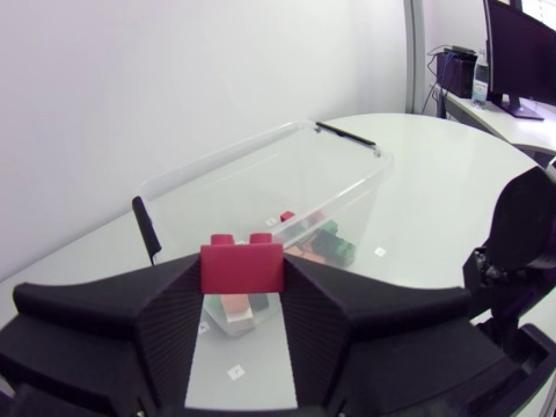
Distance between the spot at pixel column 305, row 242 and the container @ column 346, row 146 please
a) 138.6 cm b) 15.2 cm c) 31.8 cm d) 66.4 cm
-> b
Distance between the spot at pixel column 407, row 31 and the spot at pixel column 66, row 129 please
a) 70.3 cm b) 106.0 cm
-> b
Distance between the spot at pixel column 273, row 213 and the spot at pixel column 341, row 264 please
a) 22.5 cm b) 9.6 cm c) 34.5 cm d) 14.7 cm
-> d
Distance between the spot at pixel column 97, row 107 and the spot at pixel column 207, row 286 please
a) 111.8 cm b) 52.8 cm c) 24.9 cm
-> b
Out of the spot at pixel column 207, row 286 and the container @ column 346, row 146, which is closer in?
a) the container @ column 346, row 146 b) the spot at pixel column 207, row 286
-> b
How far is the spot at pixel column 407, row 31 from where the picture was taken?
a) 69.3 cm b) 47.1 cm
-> a
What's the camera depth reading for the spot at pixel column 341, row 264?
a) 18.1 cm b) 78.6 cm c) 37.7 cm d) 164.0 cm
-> c
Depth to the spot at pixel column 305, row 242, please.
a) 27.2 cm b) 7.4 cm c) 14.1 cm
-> a
